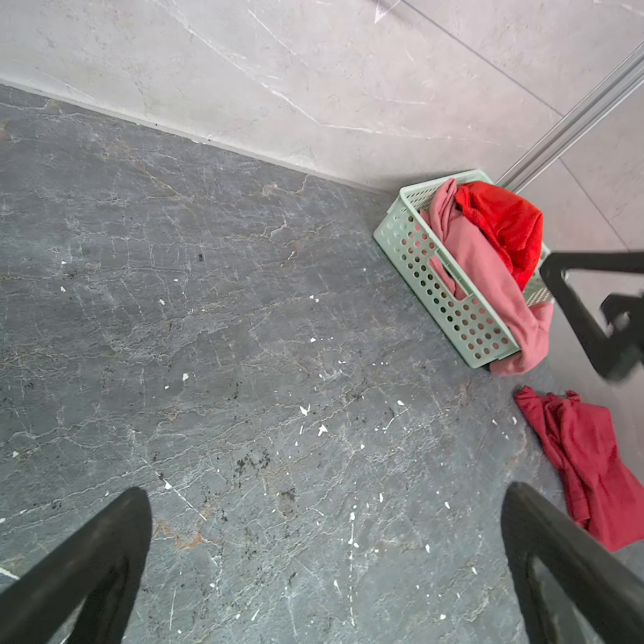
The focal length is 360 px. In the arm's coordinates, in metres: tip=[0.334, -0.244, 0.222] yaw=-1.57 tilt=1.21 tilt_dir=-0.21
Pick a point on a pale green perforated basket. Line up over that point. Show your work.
Pale green perforated basket: pixel (443, 284)
Spot straight below the gripper: (168, 584)
Gap right in the image ≈ 0.262 m
Gap up in the image ≈ 0.312 m
Image right, in the arm's axes = (cos(yaw), sin(yaw)) = (cos(-1.57), sin(-1.57)) = (0.001, -1.000)
Image up, in the arm's axes = (-sin(yaw), cos(yaw)) = (1.000, 0.001)
Move = gap right * image right + gap up * image up = 0.262 * (0.001, -1.000) + 0.312 * (1.000, 0.001) = (0.312, -0.262) m
New position = tip + move = (0.334, -0.244) + (0.312, -0.262) = (0.646, -0.506) m
Distance to move = sqrt(0.312^2 + (-0.262)^2) = 0.407 m
Already lined up (within 0.02 m)? 0.407 >= 0.02, so no
